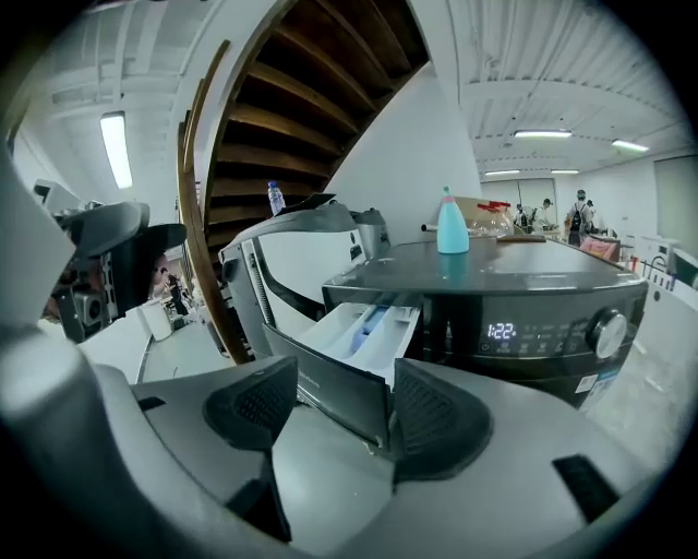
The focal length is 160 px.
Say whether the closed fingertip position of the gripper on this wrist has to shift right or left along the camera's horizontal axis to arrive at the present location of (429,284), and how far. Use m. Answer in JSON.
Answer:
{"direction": "right", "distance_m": 0.125}

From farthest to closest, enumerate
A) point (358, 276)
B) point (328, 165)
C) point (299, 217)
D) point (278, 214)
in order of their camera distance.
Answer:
point (328, 165), point (278, 214), point (299, 217), point (358, 276)

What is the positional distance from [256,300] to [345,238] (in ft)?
1.557

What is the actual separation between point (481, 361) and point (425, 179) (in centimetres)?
168.9

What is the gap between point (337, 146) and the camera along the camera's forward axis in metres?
1.506

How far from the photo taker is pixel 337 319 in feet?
0.992

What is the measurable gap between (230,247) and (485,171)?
4926 mm

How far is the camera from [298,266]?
574mm

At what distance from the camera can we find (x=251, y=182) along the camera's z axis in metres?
1.215

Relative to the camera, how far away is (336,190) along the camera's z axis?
181.0cm

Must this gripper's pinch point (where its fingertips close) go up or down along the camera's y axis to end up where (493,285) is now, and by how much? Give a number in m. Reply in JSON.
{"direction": "up", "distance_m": 0.039}

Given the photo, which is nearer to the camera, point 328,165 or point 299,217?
point 299,217

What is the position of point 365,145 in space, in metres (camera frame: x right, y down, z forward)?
(0.171, -1.377, 1.486)

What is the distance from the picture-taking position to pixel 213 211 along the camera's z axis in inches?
44.63

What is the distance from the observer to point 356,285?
11.69 inches

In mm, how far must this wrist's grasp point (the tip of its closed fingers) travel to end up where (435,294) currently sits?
160

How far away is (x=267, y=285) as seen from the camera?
2.022ft

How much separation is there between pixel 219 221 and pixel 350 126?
4.975 ft

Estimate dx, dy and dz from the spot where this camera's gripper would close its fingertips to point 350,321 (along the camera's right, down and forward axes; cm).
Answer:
(0.8, 3.6, 20.0)

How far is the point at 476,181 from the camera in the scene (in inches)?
49.14

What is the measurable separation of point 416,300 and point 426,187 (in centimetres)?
162.0

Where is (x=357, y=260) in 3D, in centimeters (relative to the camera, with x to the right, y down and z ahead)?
(3.3, -6.6, 75.0)

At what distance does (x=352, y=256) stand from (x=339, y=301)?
0.424m

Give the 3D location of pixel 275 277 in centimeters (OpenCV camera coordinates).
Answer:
(-28.5, 1.2, 59.7)

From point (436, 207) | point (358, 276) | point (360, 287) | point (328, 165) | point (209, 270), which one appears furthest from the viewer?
point (328, 165)

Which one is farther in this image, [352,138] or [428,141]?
[352,138]

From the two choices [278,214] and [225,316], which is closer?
[278,214]
